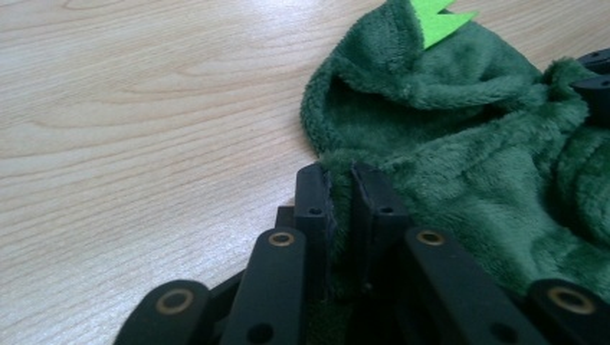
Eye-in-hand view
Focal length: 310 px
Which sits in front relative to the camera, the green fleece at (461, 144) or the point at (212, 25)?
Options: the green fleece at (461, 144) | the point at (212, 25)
the green fleece at (461, 144)
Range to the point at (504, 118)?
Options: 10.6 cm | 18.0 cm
10.6 cm
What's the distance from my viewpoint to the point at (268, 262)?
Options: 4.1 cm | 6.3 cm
6.3 cm
